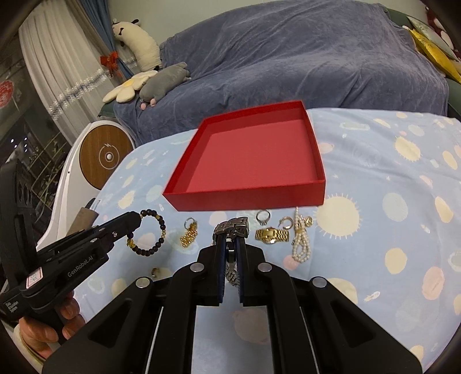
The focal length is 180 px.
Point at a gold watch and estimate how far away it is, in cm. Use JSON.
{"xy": [272, 235], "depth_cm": 21.4}
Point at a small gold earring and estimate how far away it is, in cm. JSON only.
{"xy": [156, 270], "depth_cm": 23.7}
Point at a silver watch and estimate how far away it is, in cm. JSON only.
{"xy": [232, 227], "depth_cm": 12.1}
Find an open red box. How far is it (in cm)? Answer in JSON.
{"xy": [248, 198], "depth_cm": 23.7}
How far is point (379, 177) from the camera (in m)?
0.202
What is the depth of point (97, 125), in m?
0.865
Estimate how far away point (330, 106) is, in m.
0.662
